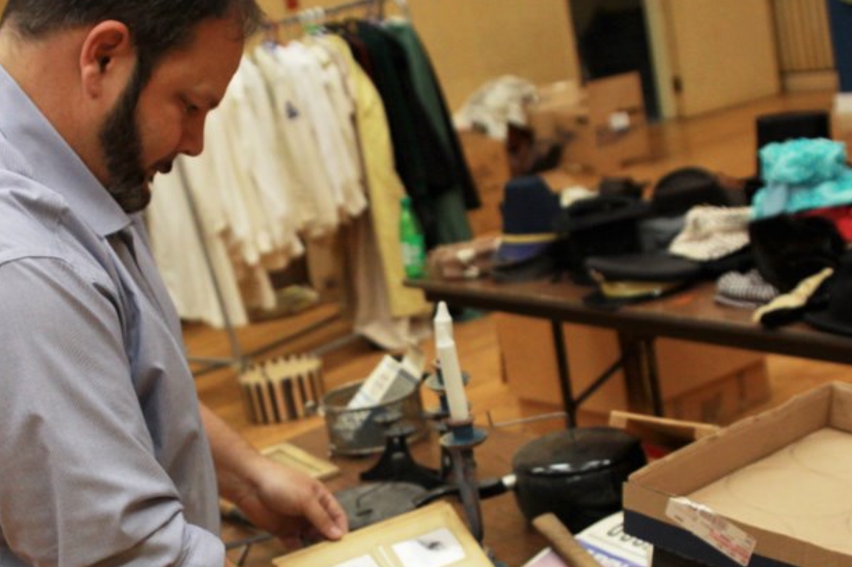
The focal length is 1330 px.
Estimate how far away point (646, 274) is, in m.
3.160
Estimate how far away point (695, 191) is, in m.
3.494
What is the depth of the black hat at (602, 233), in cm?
337.5
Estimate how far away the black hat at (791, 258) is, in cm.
288.5
